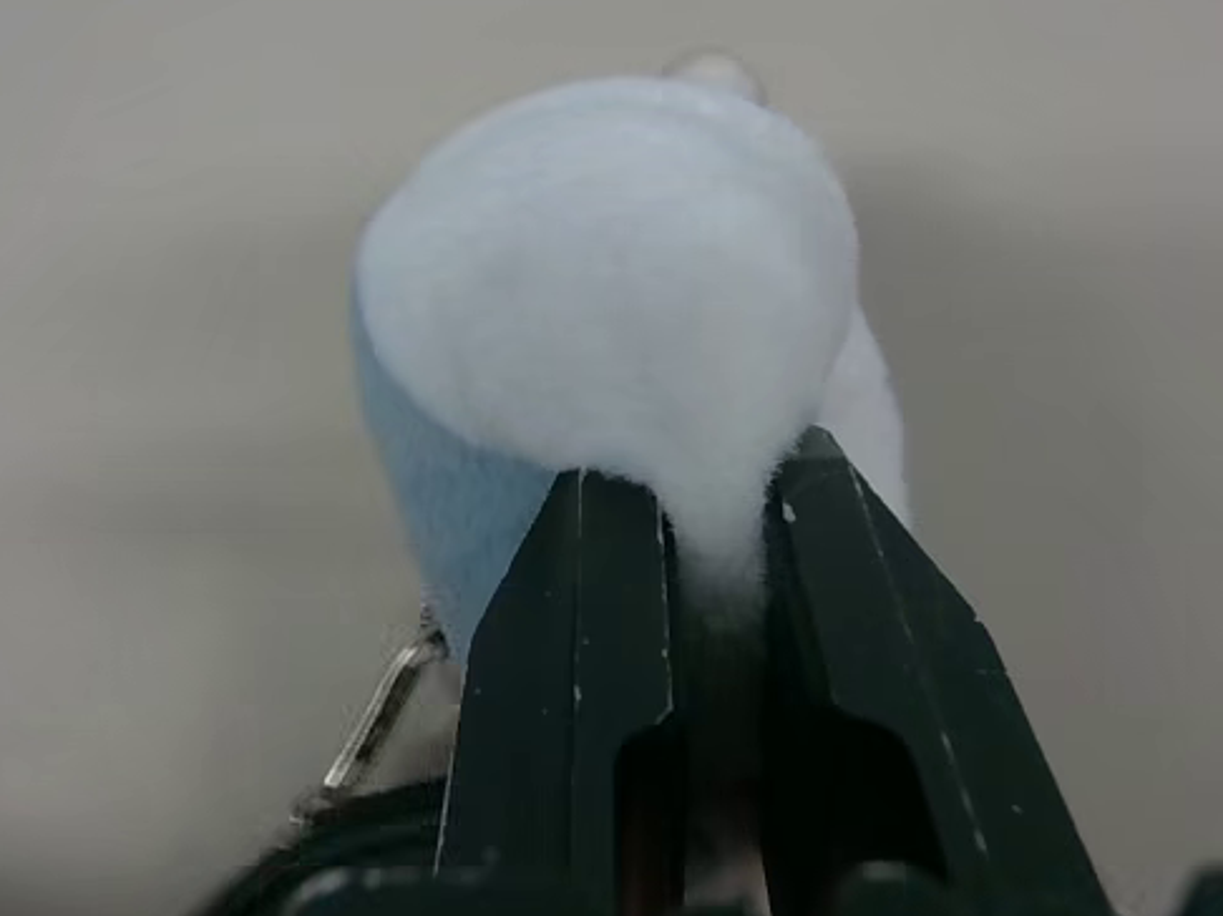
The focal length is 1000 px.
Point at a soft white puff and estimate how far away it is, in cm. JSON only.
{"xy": [607, 280], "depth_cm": 8.0}
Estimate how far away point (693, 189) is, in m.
0.083
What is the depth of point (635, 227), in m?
0.080
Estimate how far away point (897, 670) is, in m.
0.063
